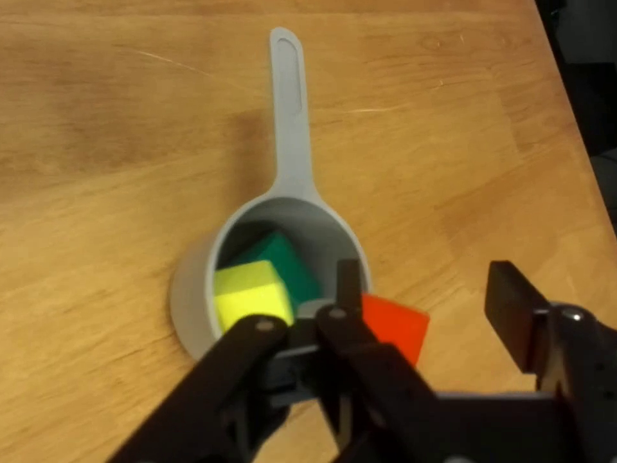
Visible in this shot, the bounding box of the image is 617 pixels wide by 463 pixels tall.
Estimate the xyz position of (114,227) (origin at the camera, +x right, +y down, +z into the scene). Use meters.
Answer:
(-0.089, -0.002, 0.224)

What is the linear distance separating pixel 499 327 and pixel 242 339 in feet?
0.30

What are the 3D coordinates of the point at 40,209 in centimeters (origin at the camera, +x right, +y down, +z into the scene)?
(-11.4, -0.9, 20.9)

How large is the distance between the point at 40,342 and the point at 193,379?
132mm

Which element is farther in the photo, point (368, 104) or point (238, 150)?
point (368, 104)

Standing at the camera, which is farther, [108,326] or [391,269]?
[391,269]

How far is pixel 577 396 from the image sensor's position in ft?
0.28

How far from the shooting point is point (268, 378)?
111 mm

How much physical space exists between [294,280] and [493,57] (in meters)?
0.35

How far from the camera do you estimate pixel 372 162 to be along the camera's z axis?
32.9cm

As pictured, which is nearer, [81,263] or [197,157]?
[81,263]

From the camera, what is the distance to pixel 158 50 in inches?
9.96

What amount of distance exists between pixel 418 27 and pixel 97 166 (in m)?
0.29

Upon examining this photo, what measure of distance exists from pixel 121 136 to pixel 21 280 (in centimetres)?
7.9

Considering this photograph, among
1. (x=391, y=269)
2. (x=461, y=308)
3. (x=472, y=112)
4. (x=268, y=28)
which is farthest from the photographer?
(x=472, y=112)

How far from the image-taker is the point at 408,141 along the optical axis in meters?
0.36

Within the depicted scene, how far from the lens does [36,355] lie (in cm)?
19.8

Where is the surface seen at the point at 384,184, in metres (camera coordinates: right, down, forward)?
(0.054, -0.033, 0.331)

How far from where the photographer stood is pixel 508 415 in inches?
3.48

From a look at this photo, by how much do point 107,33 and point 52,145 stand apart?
65mm

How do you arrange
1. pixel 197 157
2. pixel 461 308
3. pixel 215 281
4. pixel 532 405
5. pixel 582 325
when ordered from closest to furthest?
pixel 532 405
pixel 582 325
pixel 215 281
pixel 197 157
pixel 461 308

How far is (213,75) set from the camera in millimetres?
269

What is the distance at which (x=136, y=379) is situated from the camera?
0.22m
